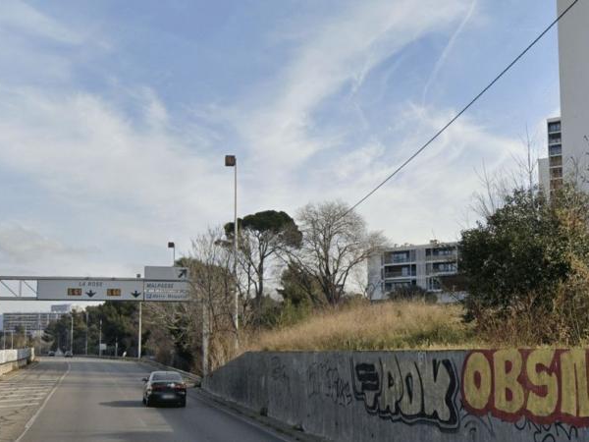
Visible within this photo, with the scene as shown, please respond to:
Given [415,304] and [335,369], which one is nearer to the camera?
[335,369]

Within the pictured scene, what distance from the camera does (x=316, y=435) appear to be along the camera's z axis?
16072mm

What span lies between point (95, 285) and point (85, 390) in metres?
13.8

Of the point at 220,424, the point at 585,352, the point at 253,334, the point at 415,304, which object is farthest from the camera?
the point at 253,334

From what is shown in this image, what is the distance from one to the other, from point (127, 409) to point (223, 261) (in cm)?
1867

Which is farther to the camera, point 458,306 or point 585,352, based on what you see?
point 458,306

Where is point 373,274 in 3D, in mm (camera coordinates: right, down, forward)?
(9406, 6366, 79421)

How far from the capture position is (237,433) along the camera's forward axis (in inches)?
688

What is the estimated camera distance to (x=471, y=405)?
9.72m

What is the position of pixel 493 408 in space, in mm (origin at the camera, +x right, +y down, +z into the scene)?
(2727, 2565, 9129)

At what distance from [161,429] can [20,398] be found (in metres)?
15.3

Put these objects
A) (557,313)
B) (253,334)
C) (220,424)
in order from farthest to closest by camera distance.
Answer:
(253,334) > (220,424) > (557,313)

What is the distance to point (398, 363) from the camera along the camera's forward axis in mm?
12190

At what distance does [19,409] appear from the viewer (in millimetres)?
24918

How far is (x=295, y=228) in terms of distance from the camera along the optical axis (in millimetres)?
71507

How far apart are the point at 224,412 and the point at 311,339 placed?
5219mm

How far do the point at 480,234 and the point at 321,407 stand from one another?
632 cm

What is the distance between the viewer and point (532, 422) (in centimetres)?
816

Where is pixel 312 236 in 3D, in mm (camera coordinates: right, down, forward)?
(1939, 1622, 71228)

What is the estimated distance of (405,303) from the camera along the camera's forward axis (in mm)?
24390

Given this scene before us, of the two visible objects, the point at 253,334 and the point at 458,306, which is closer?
the point at 458,306

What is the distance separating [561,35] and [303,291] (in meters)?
43.9

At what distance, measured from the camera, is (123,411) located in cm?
2437
